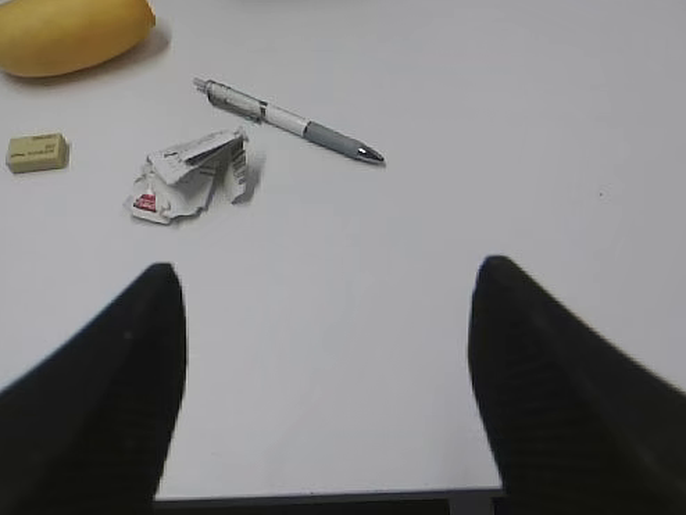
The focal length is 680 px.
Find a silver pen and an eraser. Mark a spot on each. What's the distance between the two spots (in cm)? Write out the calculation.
Silver pen: pixel (227, 97), depth: about 45.4 cm
Eraser: pixel (45, 152), depth: about 42.7 cm
Difference in the image plane: about 11.5 cm
Depth difference = 45.4 - 42.7 = 2.7 cm
Distance = sqrt(difference in the image plane^2 + depth difference^2) = sqrt(11.5^2 + 2.7^2) = 11.8 cm
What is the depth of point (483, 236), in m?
0.388
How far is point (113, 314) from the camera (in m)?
0.097
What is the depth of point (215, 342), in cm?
35.7
